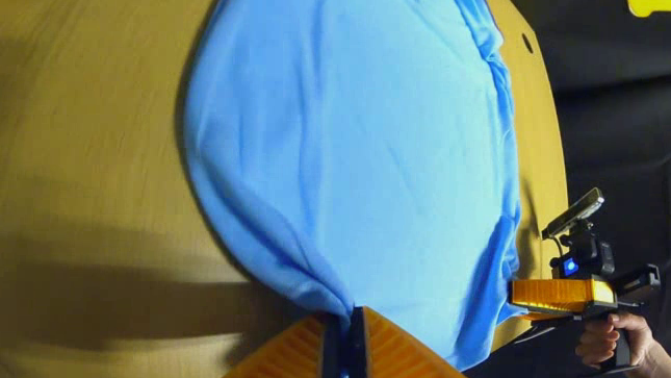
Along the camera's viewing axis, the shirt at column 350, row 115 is 19.3 centimeters out.
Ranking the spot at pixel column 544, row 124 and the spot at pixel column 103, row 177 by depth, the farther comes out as the spot at pixel column 544, row 124.
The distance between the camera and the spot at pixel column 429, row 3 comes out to 29.6 centimeters.
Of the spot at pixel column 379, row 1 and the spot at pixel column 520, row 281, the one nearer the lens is the spot at pixel column 379, row 1.
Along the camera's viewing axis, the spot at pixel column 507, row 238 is 30.2 centimeters out.
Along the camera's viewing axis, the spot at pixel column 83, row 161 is 10.1 centimeters out.
